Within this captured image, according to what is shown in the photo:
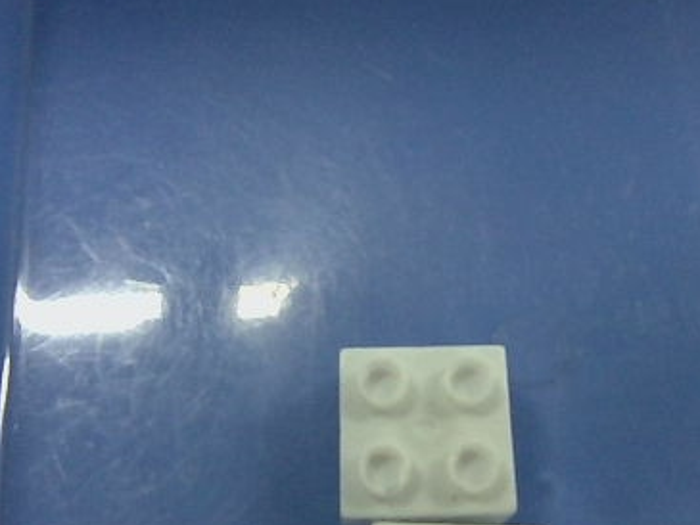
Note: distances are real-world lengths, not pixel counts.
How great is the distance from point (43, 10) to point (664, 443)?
6.93 inches

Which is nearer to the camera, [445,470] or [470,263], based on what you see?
[445,470]

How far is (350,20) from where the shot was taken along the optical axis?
0.22m

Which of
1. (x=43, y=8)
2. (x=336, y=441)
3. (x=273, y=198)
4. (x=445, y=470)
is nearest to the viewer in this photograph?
(x=445, y=470)

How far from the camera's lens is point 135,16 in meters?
0.22

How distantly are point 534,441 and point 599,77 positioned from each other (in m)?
0.09

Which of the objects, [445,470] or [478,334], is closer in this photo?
[445,470]

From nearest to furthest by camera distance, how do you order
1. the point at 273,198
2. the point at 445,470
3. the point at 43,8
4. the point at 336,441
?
1. the point at 445,470
2. the point at 336,441
3. the point at 273,198
4. the point at 43,8

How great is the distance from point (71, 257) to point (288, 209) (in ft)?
0.16

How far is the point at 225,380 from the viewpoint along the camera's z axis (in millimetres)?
187

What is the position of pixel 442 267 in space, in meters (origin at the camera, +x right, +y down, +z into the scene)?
(0.020, 0.001, 0.196)

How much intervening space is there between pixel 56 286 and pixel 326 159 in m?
0.07

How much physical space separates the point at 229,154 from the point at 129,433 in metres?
0.07

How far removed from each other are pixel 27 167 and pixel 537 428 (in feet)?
0.41

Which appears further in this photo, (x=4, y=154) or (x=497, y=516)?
(x=4, y=154)

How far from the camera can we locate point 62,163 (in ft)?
0.68

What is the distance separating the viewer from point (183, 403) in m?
0.18

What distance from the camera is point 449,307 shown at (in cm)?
19.3

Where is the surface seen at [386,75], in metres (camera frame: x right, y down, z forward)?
(0.009, -0.045, 0.217)

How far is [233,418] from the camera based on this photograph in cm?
18.3

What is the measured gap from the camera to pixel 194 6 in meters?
0.23

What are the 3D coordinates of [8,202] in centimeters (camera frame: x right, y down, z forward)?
(-7.4, -1.3, 20.2)

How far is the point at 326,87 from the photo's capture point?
0.21 metres
